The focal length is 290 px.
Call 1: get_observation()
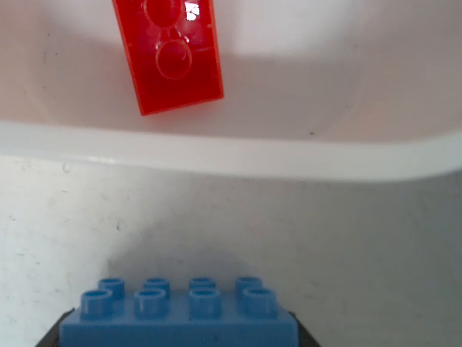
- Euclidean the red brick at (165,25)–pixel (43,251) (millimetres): 92
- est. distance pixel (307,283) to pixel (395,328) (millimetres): 32
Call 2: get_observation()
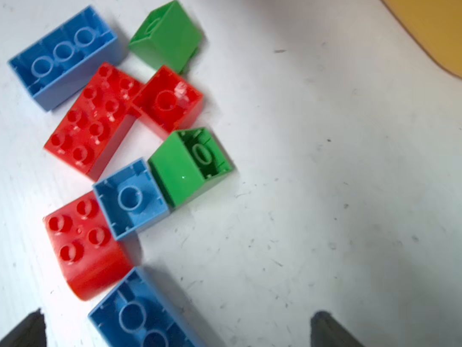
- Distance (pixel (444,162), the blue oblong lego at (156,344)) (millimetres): 200
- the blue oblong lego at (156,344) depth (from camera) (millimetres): 140
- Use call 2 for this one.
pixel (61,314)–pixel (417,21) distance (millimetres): 279
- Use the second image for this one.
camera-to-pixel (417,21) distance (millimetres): 210
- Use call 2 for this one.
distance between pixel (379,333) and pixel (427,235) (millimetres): 60
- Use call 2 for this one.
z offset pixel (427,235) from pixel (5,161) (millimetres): 31
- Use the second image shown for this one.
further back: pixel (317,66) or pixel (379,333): pixel (317,66)
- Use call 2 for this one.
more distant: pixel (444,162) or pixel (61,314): pixel (444,162)
